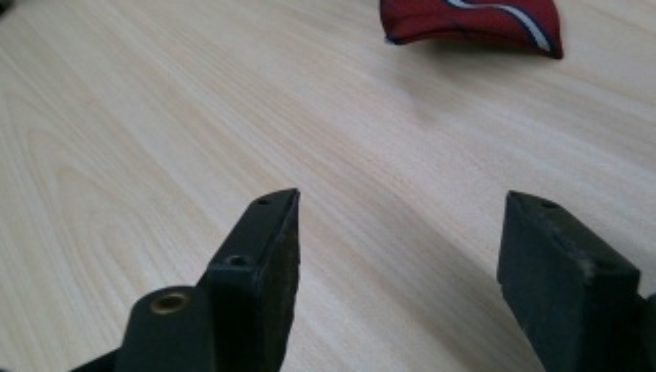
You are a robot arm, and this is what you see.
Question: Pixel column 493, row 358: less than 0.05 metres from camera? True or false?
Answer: false

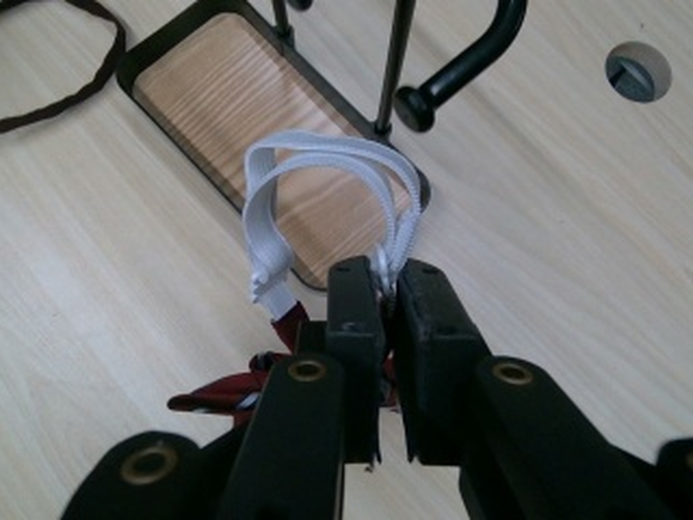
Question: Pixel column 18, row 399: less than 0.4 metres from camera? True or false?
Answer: true

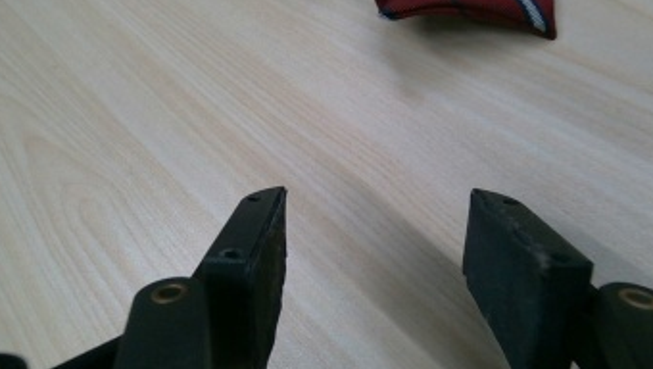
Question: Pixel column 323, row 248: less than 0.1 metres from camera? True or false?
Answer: false

